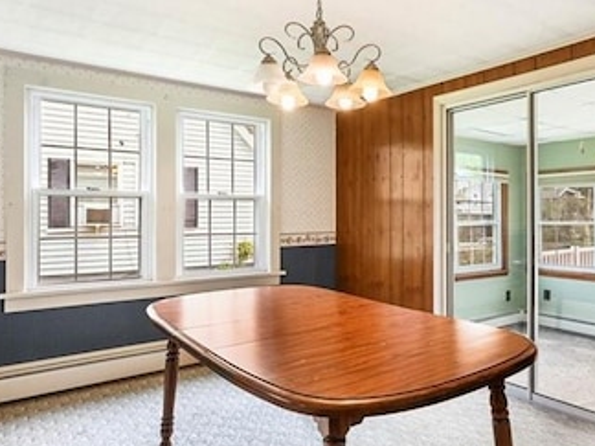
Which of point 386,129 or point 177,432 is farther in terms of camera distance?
point 386,129

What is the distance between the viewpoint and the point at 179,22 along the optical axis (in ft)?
9.23

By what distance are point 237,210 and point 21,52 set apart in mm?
1840

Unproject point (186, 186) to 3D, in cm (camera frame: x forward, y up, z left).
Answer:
(425, 30, 84)

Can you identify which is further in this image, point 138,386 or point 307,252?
point 307,252

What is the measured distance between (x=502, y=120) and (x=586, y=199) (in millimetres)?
880

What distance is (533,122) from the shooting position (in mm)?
3024

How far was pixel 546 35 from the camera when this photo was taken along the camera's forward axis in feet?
8.72

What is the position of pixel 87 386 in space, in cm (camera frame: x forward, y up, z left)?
(378, -111, 138)

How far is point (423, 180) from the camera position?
3.82m

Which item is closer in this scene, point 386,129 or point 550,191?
point 550,191

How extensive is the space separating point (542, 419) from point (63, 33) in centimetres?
358

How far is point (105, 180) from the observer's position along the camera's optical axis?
13.1ft

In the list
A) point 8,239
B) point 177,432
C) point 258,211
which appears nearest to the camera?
point 177,432

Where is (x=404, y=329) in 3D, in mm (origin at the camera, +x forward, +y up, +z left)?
(1940, -420, -437)

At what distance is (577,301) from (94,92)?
398cm

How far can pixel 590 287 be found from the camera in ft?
12.1

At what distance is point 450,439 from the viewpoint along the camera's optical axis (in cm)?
261

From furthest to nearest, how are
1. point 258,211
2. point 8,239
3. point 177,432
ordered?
1. point 258,211
2. point 8,239
3. point 177,432

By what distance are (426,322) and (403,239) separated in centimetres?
205

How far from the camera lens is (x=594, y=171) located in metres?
3.45

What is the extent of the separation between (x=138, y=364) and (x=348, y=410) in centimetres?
301

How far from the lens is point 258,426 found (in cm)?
294
